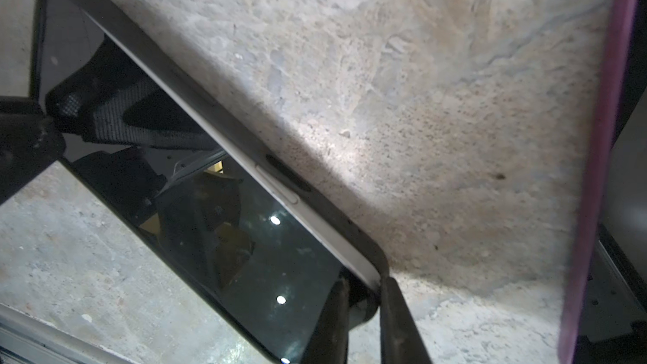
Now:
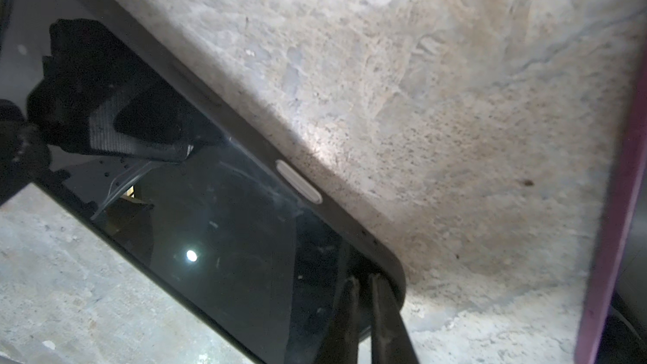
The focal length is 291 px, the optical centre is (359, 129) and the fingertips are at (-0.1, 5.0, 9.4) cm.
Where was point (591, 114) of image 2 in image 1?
[558, 108]
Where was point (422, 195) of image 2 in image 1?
[399, 187]
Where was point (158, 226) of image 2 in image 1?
[167, 214]
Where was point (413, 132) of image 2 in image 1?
[387, 127]
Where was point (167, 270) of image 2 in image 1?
[177, 255]
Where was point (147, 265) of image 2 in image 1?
[162, 249]
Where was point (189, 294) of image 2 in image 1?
[197, 277]
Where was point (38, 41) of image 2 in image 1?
[66, 53]
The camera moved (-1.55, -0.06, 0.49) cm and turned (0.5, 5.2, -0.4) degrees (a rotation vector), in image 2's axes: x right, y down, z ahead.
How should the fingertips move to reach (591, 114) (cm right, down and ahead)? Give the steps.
In image 1: (558, 108)
Lens distortion: small
Without the rotation = (558, 108) rotated by (-0.5, -5.2, 0.4) degrees = (521, 113)
Shift in x = 521 - 591 = -70 px
Pixels from centre = 521 - 359 = 162 px
Depth = (focal length * move right - pixels from centre * move ahead) / shift = (291 * (-1.55) - 162 * 0.49) / (-70) = (-451.05 - 79.38) / (-70) = -530.43 / (-70) = 7.6 cm
Right of the camera = (x - centre x) * depth / focal length = (591 - 359) * 7.6 / 291 = 6.1 cm
Down from the camera = (y - centre y) * depth / focal length = (114 - 129) * 7.6 / 291 = -0.4 cm
From the fingertips = (right, down, depth) - fingertips = (6.1, -0.4, 7.6) - (-0.1, 5.0, 9.4) = (6.2, -5.4, -1.8) cm
Would closing now pinch that exact spot? no
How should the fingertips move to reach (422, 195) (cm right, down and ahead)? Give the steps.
In image 1: (399, 187)
Lens distortion: small
Without the rotation = (399, 187) rotated by (-0.5, -5.2, 0.4) degrees = (372, 189)
Shift in x = 372 - 422 = -50 px
Pixels from centre = 372 - 359 = 13 px
Depth = (focal length * move right - pixels from centre * move ahead) / shift = (291 * (-1.55) - 13 * 0.49) / (-50) = (-451.05 - 6.37) / (-50) = -457.42 / (-50) = 9.1 cm
Right of the camera: about 2.0 cm
Down from the camera: about 1.9 cm
From the fingertips = (right, down, depth) - fingertips = (2.0, 1.9, 9.1) - (-0.1, 5.0, 9.4) = (2.1, -3.1, -0.3) cm
Would closing now pinch that exact spot? no
